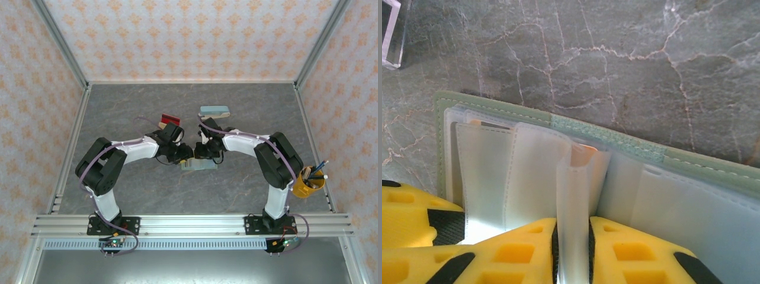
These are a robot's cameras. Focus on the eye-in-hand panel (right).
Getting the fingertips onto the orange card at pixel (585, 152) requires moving 4 mm to the right, 33 mm up and 3 mm forward.
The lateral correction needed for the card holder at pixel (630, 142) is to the right.
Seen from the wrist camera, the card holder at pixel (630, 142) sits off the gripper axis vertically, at 37 mm up.
